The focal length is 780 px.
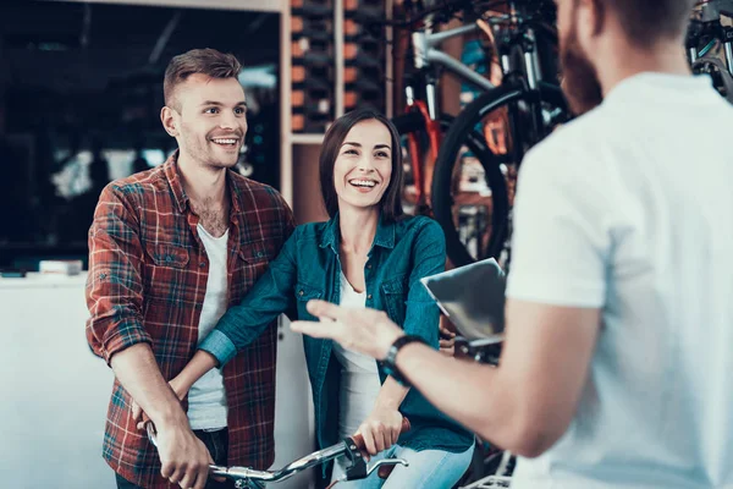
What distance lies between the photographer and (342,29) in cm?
371

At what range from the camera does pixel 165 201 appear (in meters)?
1.75

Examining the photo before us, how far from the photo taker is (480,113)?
117 inches

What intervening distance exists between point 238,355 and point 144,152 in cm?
234

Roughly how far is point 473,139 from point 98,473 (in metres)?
1.88

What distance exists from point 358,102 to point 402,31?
464 mm

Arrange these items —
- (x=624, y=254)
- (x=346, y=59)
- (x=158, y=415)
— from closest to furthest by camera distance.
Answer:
(x=624, y=254) < (x=158, y=415) < (x=346, y=59)

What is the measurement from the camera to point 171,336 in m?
1.70

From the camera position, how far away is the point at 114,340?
152 cm

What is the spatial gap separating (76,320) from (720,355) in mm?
1956

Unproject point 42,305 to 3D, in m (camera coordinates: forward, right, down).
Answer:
(2.26, -0.95, 0.18)

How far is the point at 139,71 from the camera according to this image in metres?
3.84

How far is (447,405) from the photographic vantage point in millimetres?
780

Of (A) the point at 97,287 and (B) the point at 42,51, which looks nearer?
(A) the point at 97,287

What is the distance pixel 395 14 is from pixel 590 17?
320 centimetres

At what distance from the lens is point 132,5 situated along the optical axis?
385cm

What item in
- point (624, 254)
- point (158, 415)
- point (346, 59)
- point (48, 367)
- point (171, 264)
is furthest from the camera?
point (346, 59)

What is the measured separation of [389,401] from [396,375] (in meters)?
0.66

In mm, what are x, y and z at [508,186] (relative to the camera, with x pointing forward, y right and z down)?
(3453, 634, -258)

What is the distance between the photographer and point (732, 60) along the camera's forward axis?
249cm

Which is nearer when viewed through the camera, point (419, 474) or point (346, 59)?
point (419, 474)

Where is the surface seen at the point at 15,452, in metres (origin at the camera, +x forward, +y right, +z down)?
(2.22, -1.01, 0.60)

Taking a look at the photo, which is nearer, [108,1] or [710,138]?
[710,138]
